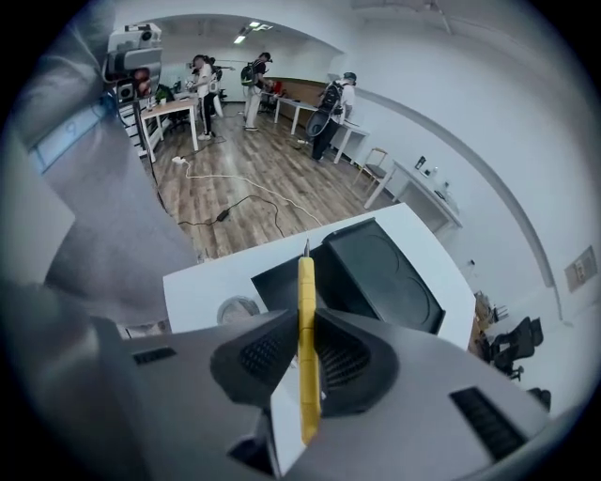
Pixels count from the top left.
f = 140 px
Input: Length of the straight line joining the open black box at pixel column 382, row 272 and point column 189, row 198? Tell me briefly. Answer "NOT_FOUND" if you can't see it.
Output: About 166.8 cm apart.
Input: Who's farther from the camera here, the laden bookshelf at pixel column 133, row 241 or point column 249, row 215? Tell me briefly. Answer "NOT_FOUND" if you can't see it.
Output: NOT_FOUND
